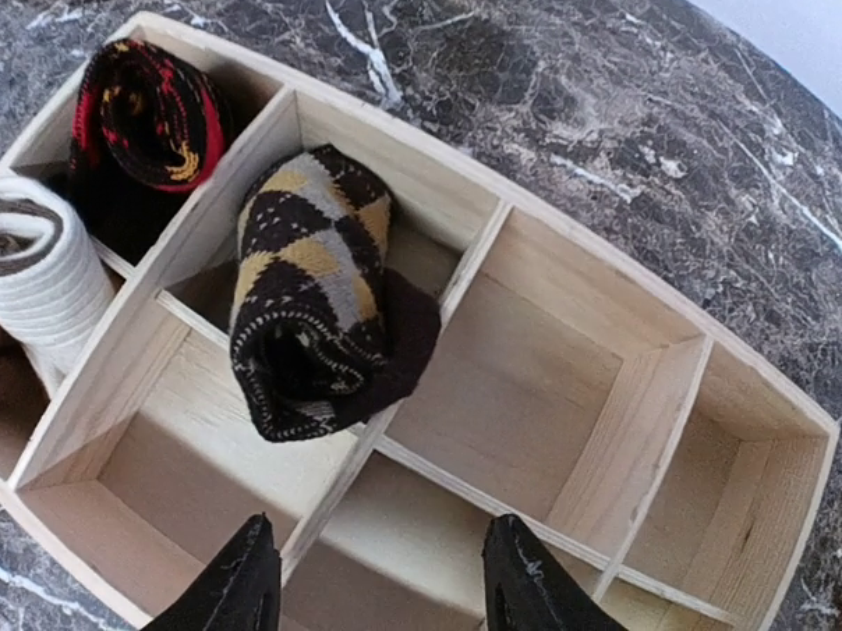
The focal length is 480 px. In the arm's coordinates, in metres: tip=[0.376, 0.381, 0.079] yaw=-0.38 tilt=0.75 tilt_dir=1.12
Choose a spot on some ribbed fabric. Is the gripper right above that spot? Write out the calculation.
Ribbed fabric: pixel (25, 255)
Spot straight below the gripper: (373, 502)
Gap right in the picture ~ -0.087 m
Gap up in the picture ~ 0.059 m
Picture right, in the arm's axes = (cos(yaw), sin(yaw)) = (cos(-0.38), sin(-0.38)) = (0.929, -0.371)
Picture up, in the arm's axes = (-sin(yaw), cos(yaw)) = (0.371, 0.929)
Move = gap right * picture right + gap up * picture up = -0.087 * (0.929, -0.371) + 0.059 * (0.371, 0.929) = (-0.059, 0.087) m
Target = tip + move = (0.376, 0.381) + (-0.059, 0.087) = (0.317, 0.468) m
Length of the move = sqrt((-0.059)**2 + 0.087**2) = 0.105 m
Lined up (within 0.02 m)? 0.105 >= 0.02, so no
